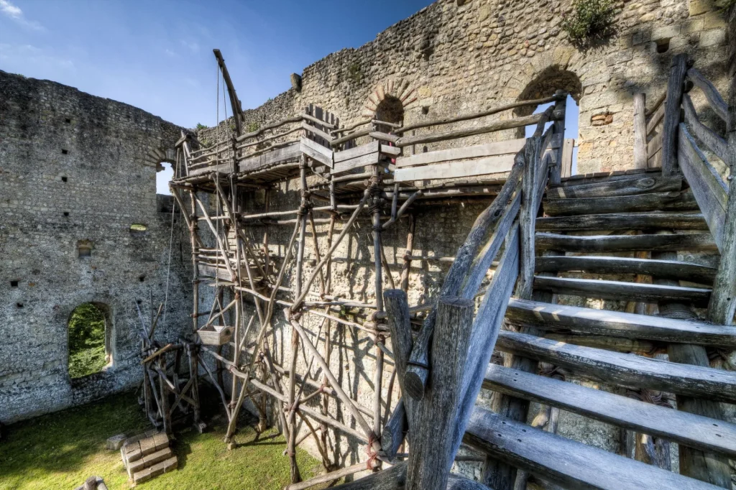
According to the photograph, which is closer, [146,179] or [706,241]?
[706,241]

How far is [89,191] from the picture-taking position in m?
8.08

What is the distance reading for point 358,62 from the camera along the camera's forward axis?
6.82 meters

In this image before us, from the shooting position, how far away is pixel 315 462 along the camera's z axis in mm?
6039

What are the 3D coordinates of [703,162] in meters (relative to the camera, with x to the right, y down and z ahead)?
(2.47, -0.61, 2.15)

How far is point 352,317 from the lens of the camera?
18.9 ft

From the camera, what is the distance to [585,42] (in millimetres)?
4336

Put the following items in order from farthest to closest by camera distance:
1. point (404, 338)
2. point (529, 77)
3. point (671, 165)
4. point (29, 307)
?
point (29, 307)
point (529, 77)
point (671, 165)
point (404, 338)

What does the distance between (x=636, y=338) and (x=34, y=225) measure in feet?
37.4

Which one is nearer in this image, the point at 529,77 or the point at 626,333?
the point at 626,333

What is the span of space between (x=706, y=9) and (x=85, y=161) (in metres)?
12.8

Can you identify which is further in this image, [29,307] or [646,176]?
[29,307]

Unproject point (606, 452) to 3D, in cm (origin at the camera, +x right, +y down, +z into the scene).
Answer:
(100, 87, 122)

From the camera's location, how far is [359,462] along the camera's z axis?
5.68m

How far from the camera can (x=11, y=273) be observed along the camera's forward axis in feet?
22.9

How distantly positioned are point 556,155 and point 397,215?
2.10 metres

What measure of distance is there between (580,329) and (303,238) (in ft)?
13.3

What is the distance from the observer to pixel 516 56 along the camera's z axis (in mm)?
4828

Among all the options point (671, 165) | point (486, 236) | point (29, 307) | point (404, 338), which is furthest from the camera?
point (29, 307)

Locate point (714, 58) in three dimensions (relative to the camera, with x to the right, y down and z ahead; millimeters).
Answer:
(4214, -2271, 3553)

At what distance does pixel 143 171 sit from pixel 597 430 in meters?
12.0

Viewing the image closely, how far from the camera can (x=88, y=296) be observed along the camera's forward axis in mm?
7965

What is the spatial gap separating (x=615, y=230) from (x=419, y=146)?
395 centimetres
